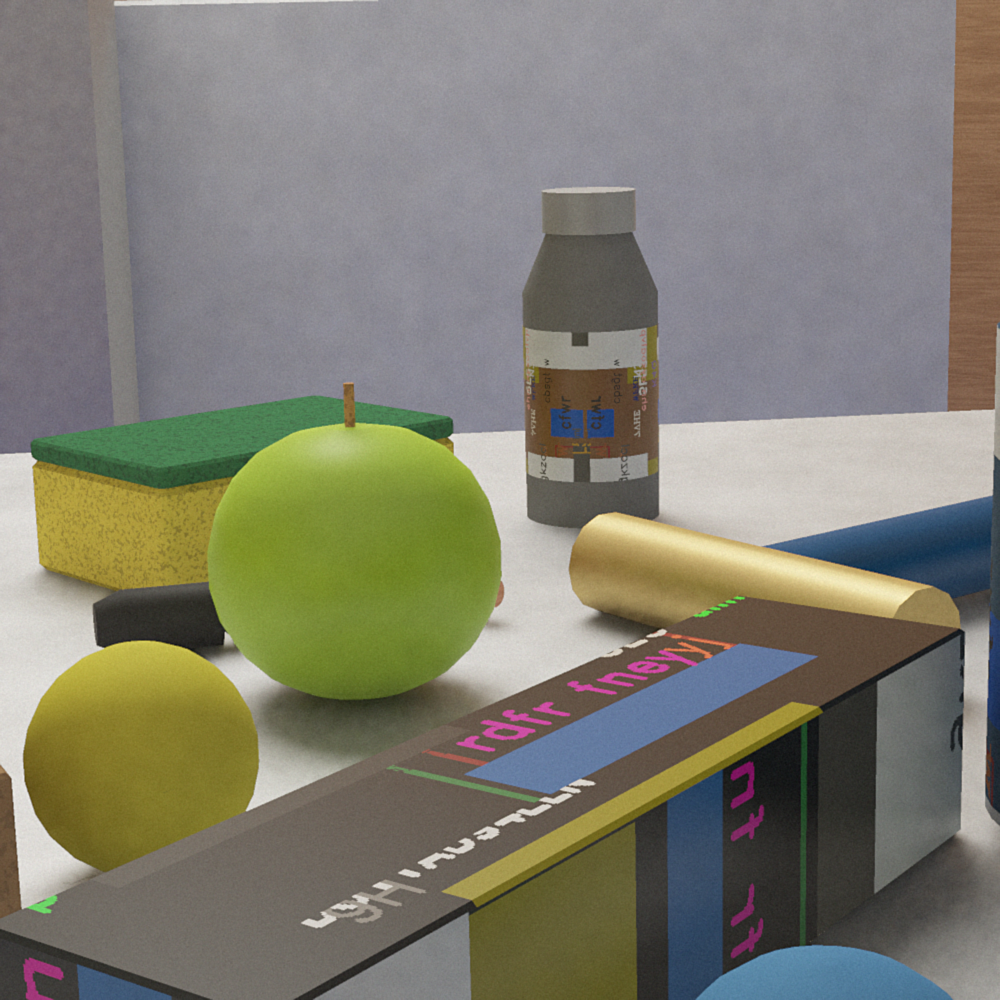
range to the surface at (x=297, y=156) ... 182.3 cm
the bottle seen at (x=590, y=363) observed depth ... 64.2 cm
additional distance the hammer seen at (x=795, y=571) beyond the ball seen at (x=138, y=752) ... 13.2 cm
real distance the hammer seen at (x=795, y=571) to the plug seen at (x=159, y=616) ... 15.9 cm
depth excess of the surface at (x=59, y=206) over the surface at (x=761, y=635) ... 109.1 cm
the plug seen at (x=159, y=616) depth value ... 51.7 cm
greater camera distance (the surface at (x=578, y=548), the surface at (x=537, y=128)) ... the surface at (x=537, y=128)
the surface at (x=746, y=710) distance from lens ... 33.6 cm
